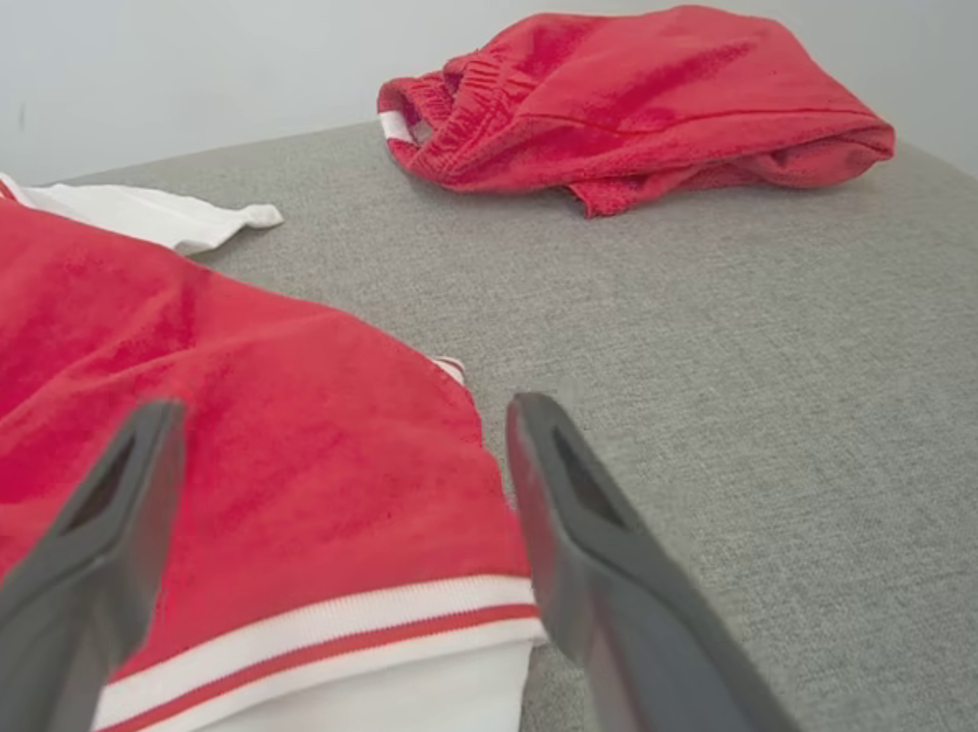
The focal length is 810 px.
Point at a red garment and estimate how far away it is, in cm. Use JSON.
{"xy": [632, 109], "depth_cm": 32.7}
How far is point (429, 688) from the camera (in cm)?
17.5
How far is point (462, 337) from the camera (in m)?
0.267
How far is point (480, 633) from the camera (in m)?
0.181
